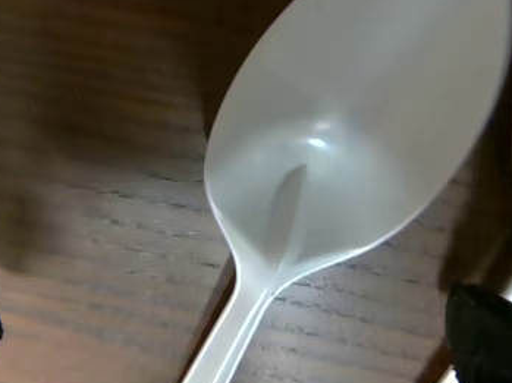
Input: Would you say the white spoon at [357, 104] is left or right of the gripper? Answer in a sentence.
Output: Pretty sure it's right.
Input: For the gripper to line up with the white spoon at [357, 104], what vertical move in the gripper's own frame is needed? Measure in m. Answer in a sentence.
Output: Move 0.044 m up.
